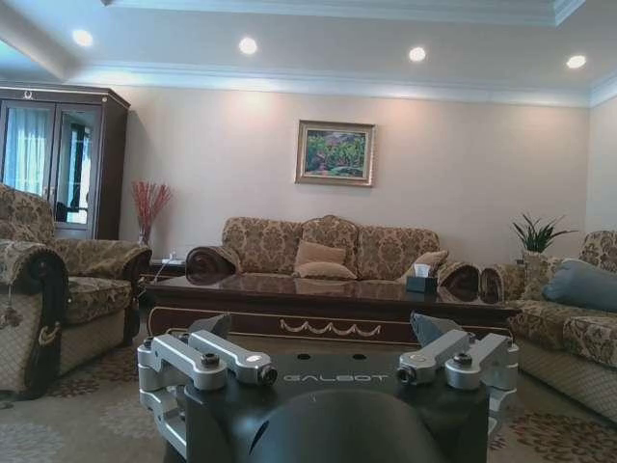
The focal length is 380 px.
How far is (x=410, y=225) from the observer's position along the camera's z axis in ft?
12.765

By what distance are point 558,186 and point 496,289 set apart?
76.73 inches

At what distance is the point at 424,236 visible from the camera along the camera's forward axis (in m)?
3.579

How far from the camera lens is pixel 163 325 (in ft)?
5.715

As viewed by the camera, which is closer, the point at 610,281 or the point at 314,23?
the point at 610,281

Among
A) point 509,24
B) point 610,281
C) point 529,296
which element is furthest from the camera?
point 509,24

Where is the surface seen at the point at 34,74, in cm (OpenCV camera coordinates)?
(-280.0, -166.4, 389.5)

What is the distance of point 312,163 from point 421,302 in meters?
2.494

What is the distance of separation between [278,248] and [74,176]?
2098mm

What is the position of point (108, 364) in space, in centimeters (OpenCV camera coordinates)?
(-109.9, 73.1, 211.4)

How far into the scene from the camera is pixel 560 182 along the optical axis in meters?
3.878

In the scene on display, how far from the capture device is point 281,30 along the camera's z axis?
3.228 m

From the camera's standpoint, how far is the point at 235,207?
3.935 metres

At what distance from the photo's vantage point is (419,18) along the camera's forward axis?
2.918 m

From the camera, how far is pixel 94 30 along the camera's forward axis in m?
3.393

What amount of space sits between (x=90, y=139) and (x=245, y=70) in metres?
1.685

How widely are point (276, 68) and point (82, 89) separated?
1.877m

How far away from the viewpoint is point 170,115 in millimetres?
3979

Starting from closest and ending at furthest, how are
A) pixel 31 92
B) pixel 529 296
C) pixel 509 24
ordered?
pixel 529 296
pixel 509 24
pixel 31 92

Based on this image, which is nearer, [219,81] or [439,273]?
[439,273]

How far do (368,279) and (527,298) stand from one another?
1.348m

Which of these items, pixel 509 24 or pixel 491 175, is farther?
pixel 491 175

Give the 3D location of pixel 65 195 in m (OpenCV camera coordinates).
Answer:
(-2.315, -0.381, 3.643)
